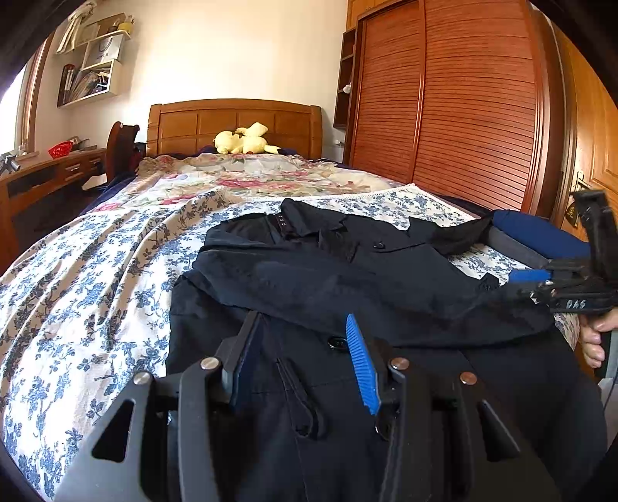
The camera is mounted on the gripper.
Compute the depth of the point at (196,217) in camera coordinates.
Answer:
542mm.
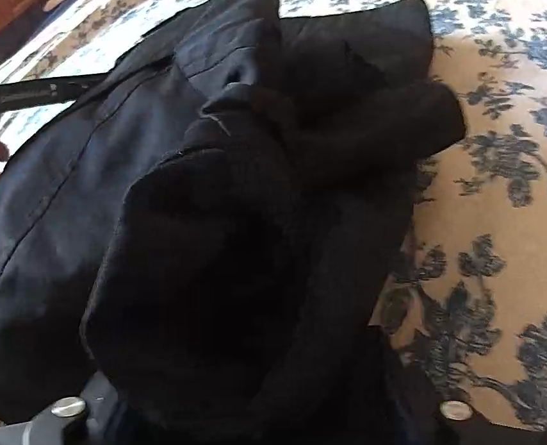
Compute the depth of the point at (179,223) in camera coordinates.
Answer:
84mm.
